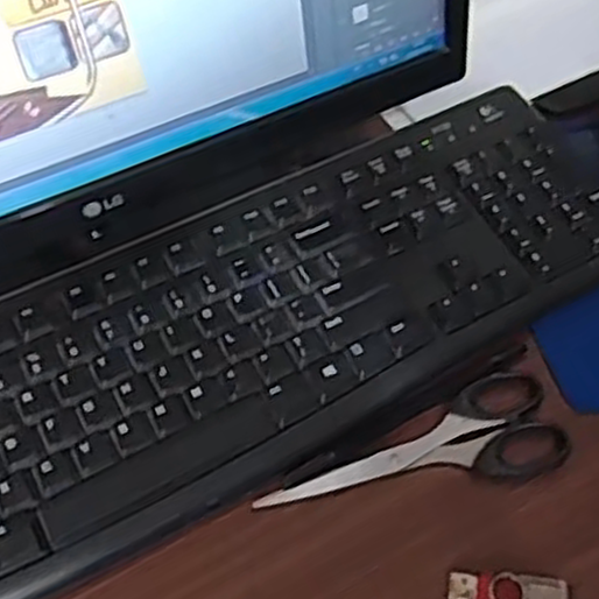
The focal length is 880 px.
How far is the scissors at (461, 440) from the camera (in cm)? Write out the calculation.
Edges: (252, 508), (524, 373)
True size parallel to the image plane ≈ 14.9 cm
Apparent size = sqrt((524 - 252)^2 + (508 - 373)^2) = 304 px
Distance = focal length * true size / apparent size = 880 * 14.9 / 304 = 43.1 cm
